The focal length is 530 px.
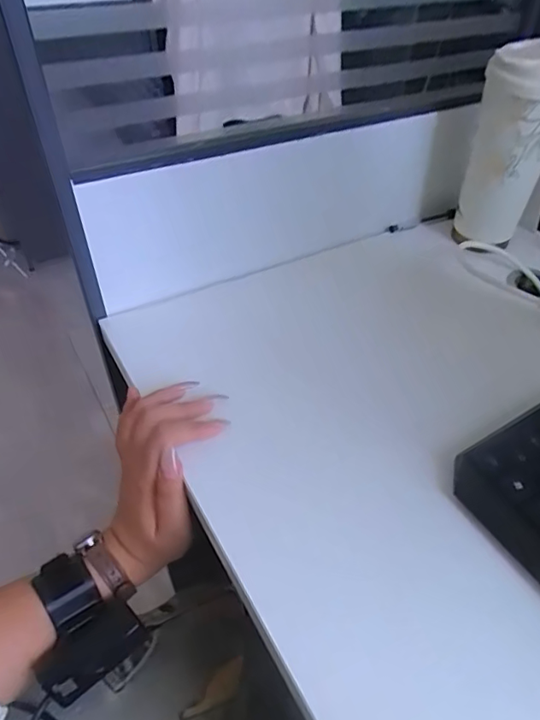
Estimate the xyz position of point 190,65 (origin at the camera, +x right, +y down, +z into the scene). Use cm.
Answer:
(-5.9, -22.0, 41.2)

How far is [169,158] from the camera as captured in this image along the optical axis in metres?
0.443

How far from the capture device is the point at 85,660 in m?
0.350

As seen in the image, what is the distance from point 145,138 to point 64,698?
40.9 centimetres

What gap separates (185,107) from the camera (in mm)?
429

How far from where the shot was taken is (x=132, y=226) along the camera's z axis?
462 mm

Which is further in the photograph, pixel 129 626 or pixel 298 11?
pixel 298 11

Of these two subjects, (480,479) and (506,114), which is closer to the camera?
(480,479)

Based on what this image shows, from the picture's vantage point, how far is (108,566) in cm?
39.6

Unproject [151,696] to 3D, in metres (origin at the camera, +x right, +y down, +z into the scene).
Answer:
(-0.100, 0.283, 0.436)

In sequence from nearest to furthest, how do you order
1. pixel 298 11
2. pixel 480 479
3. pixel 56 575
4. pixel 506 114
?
1. pixel 480 479
2. pixel 56 575
3. pixel 298 11
4. pixel 506 114

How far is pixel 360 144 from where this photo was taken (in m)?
0.527

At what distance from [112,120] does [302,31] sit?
179mm

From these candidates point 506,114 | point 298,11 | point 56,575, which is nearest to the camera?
point 56,575

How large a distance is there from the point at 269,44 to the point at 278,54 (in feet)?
0.039

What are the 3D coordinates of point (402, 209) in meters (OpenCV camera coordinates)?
(0.151, -0.170, 0.603)

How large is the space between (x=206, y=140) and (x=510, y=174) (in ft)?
0.994

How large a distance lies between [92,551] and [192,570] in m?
0.194

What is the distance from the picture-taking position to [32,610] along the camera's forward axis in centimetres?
37.4

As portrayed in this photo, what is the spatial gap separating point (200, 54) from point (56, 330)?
132.0 cm

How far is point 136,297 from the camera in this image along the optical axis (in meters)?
0.499

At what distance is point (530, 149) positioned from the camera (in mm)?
508

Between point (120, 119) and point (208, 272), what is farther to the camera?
point (208, 272)
